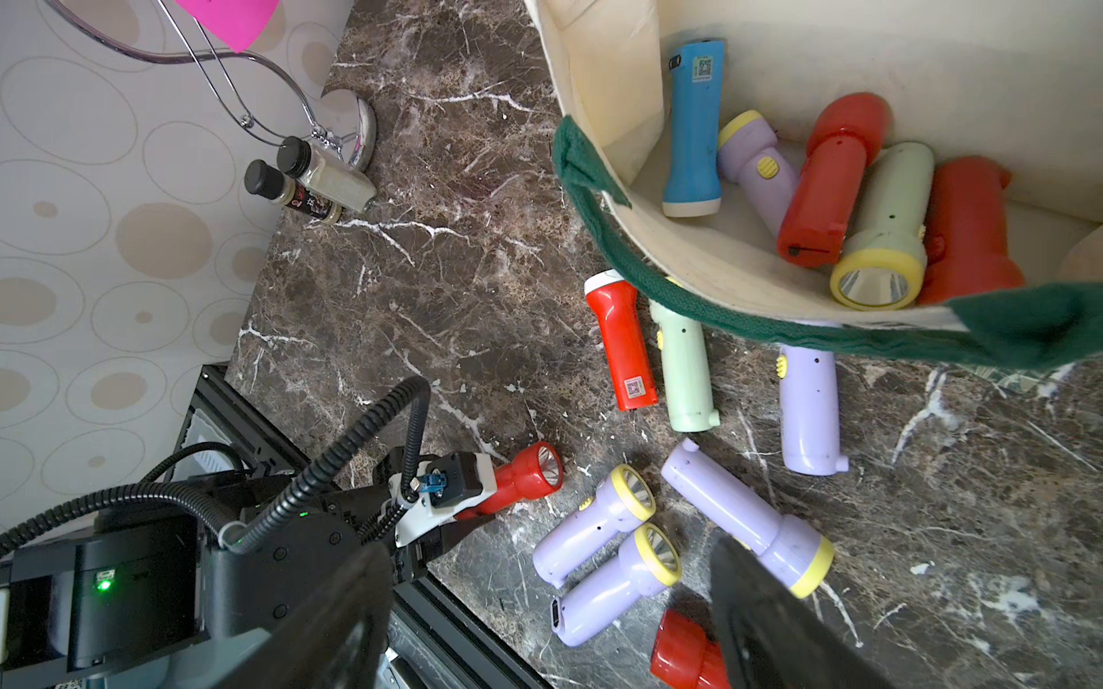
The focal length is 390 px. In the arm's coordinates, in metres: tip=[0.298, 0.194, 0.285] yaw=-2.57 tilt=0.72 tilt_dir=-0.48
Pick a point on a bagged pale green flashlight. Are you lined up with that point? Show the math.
Bagged pale green flashlight: at (882, 264)
Going straight down, the gripper lands at: (670, 453)
Offset right in the image ≈ 0.132 m
Offset up in the image ≈ 0.116 m
Image right, in the arm's axes = (cos(yaw), sin(yaw)) = (cos(-2.57), sin(-2.57)) = (-0.841, -0.541)
Image up, in the arm's axes = (-sin(yaw), cos(yaw)) = (0.541, -0.841)
Move = offset right × image right + offset up × image up = 0.132 × (-0.841, -0.541) + 0.116 × (0.541, -0.841) = (-0.048, -0.169) m
Target = tip + move = (0.298, 0.194) + (-0.048, -0.169) = (0.250, 0.025) m
Distance to move = √((-0.048)² + (-0.169)²) = 0.176 m
Lined up (within 0.02 m)? 0.176 ≥ 0.02, so no
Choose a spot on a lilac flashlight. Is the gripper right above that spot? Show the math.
Lilac flashlight: at (794, 553)
Going straight down, the gripper lands at: (670, 453)
Offset right in the image ≈ 0.081 m
Offset up in the image ≈ -0.058 m
Image right, in the arm's axes = (cos(yaw), sin(yaw)) = (cos(-2.57), sin(-2.57)) = (-0.841, -0.541)
Image up, in the arm's axes = (-sin(yaw), cos(yaw)) = (0.541, -0.841)
Move = offset right × image right + offset up × image up = 0.081 × (-0.841, -0.541) + (-0.058) × (0.541, -0.841) = (-0.099, 0.005) m
Target = tip + move = (0.298, 0.194) + (-0.099, 0.005) = (0.199, 0.199) m
Distance to move = √((-0.099)² + 0.005²) = 0.099 m
Lined up (within 0.02 m)? 0.099 ≥ 0.02, so no
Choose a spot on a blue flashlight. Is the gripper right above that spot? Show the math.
Blue flashlight: at (691, 197)
Going straight down, the gripper lands at: (670, 453)
Offset right in the image ≈ 0.025 m
Offset up in the image ≈ 0.193 m
Image right, in the arm's axes = (cos(yaw), sin(yaw)) = (cos(-2.57), sin(-2.57)) = (-0.841, -0.541)
Image up, in the arm's axes = (-sin(yaw), cos(yaw)) = (0.541, -0.841)
Move = offset right × image right + offset up × image up = 0.025 × (-0.841, -0.541) + 0.193 × (0.541, -0.841) = (0.083, -0.176) m
Target = tip + move = (0.298, 0.194) + (0.083, -0.176) = (0.381, 0.018) m
Distance to move = √(0.083² + (-0.176)²) = 0.195 m
Lined up (within 0.02 m)? 0.195 ≥ 0.02, so no
